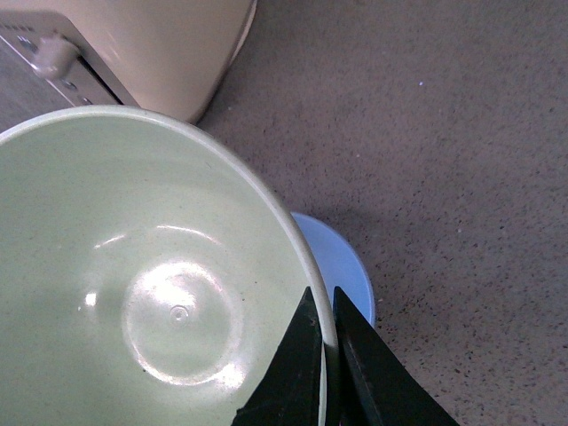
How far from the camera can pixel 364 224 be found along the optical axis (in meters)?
0.282

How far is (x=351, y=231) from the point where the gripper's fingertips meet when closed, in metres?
0.188

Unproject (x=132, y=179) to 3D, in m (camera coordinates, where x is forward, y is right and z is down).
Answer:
(0.126, -0.054, -0.014)

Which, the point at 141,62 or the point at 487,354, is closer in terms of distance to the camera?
the point at 487,354

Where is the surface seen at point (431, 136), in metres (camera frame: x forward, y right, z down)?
(0.301, 0.126, -0.069)

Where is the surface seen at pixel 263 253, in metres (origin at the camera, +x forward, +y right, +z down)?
(0.125, -0.008, 0.013)

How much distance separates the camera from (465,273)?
25.1cm

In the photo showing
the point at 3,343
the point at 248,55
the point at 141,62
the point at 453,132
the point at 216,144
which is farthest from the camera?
the point at 248,55

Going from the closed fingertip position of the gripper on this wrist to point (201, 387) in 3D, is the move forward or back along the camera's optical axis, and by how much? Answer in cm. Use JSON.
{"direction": "forward", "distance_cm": 3.7}

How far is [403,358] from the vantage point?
23.8 cm

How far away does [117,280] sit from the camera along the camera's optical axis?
0.147 meters

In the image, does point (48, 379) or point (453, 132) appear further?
point (453, 132)

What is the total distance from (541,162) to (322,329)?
27.9cm

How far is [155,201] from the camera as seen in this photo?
134 millimetres

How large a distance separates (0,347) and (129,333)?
0.147 ft

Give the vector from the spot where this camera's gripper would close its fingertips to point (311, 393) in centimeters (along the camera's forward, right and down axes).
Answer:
(-3.7, -0.3, 0.9)

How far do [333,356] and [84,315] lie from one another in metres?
0.116

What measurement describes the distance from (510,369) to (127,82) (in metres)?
0.334

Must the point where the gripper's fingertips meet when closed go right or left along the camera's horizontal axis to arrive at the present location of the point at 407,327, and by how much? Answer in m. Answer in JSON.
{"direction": "right", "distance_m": 0.078}

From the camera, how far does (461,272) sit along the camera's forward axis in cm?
25.2

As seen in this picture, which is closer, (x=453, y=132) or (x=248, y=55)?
(x=453, y=132)

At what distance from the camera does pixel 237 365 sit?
0.443 feet

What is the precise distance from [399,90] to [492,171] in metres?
0.112

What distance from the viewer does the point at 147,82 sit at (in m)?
0.282

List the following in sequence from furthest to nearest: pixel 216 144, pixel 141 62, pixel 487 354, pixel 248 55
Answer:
1. pixel 248 55
2. pixel 141 62
3. pixel 487 354
4. pixel 216 144

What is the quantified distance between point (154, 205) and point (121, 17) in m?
0.185

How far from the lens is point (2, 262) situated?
0.130 m
